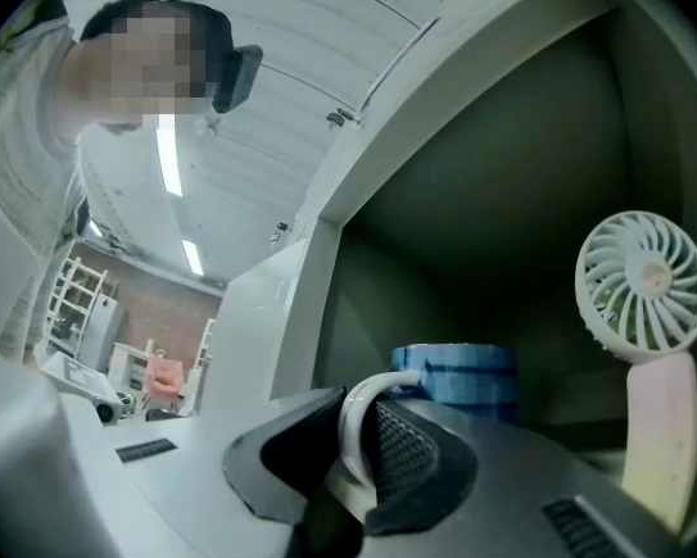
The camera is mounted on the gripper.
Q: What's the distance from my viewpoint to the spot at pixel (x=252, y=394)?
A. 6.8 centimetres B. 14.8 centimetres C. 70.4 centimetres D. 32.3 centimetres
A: B
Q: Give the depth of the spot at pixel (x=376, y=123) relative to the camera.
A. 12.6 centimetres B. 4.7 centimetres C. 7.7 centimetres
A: A
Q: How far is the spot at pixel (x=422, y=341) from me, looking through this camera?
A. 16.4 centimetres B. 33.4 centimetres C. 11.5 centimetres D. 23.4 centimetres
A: D
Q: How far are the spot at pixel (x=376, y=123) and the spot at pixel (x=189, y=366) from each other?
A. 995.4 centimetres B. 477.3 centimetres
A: B
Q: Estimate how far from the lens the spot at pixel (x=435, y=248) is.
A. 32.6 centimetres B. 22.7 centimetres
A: B
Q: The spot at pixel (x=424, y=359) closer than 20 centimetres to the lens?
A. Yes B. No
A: A
